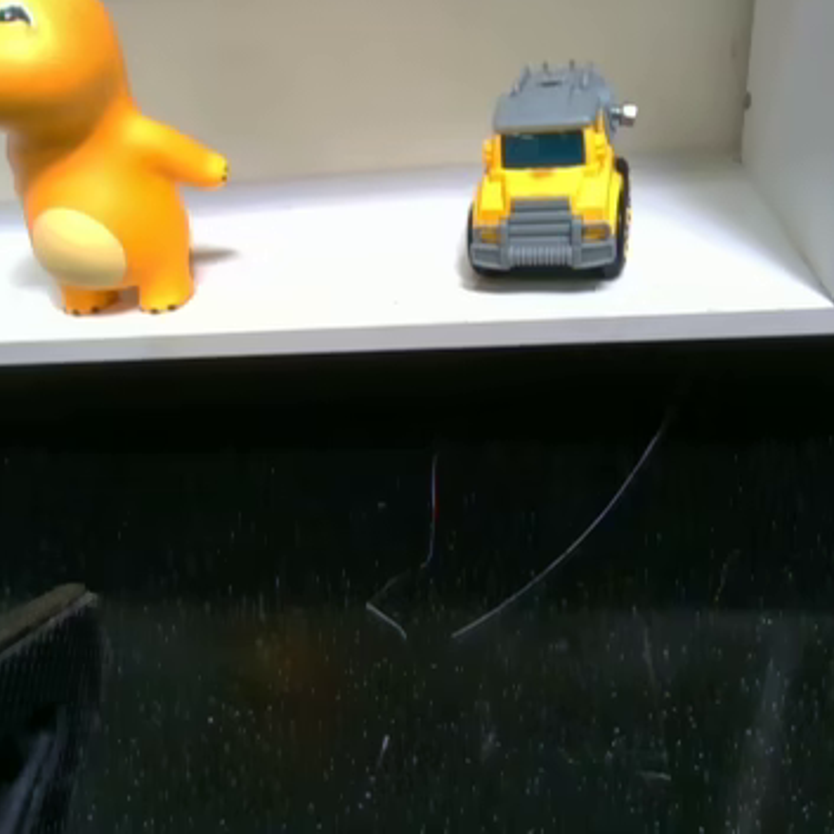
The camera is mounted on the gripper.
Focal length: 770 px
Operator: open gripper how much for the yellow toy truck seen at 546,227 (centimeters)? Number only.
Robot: 5.6
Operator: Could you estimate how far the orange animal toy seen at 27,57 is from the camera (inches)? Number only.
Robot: 10.7
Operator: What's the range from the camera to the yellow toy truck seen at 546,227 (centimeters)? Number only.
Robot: 28.7
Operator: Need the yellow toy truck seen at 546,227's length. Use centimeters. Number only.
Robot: 8.1
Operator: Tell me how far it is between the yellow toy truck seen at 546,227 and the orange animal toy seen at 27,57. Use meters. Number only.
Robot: 0.197
